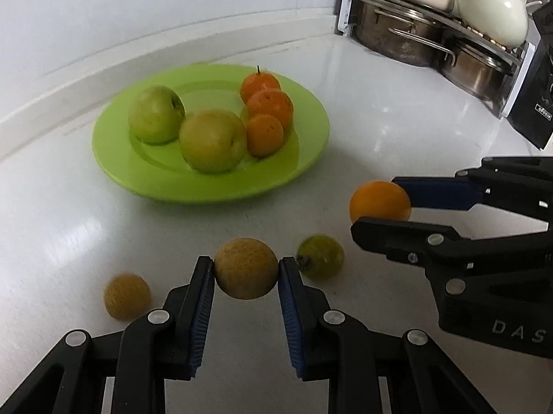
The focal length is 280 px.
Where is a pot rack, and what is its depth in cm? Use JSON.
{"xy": [447, 20], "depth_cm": 33.5}
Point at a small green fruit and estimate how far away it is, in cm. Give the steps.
Location: (320, 255)
Edge pixels: (309, 278), (330, 236)
Size in the image = √((330 − 309)² + (278 − 236)²) = 47 px
True size ≈ 2.7 cm
Depth = focal length × true size ÷ size in the image = 280 × 2.7 ÷ 47 = 16.1 cm
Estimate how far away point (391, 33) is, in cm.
42.6
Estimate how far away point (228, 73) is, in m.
0.319
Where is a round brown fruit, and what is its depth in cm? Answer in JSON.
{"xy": [245, 268], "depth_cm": 11.2}
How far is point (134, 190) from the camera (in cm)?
18.5
